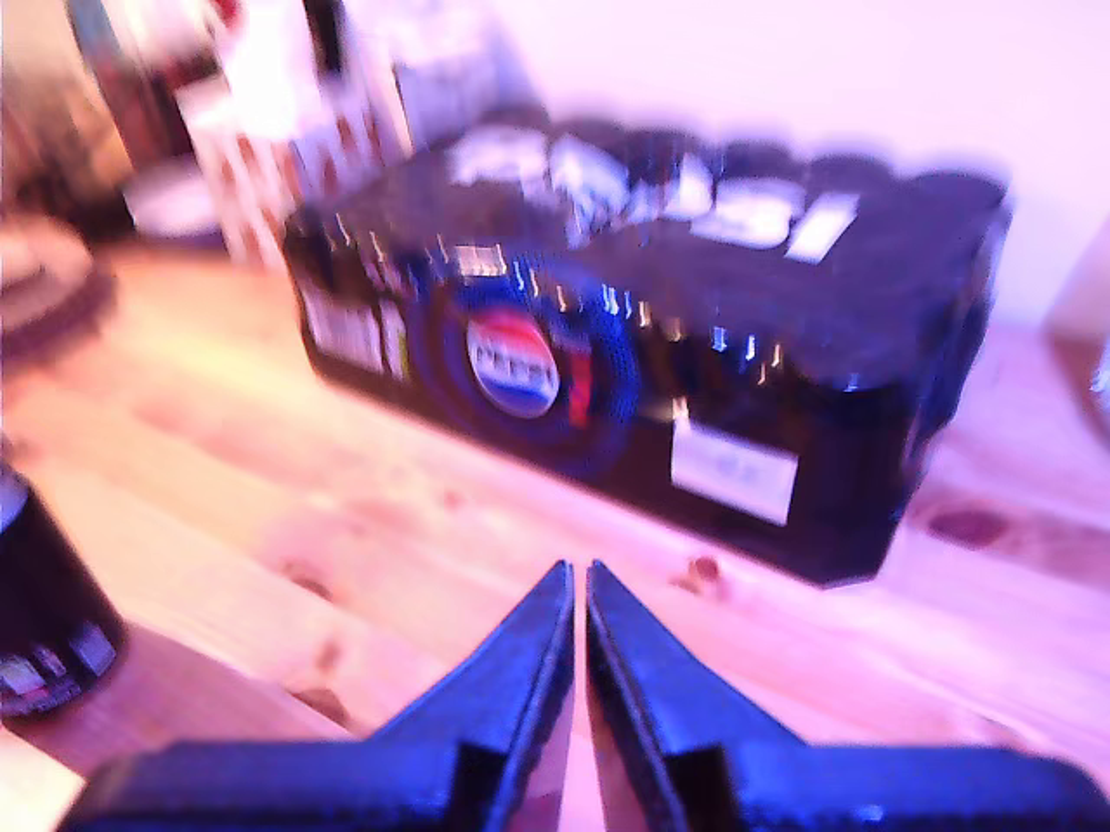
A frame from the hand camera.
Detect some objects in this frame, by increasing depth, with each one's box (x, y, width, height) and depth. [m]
- black can: [0, 465, 125, 254]; 0.343 m
- black pepsi can pack: [284, 109, 727, 475]; 0.345 m
- white bottle: [217, 0, 106, 137]; 0.604 m
- white patterned box: [179, 81, 203, 189]; 0.622 m

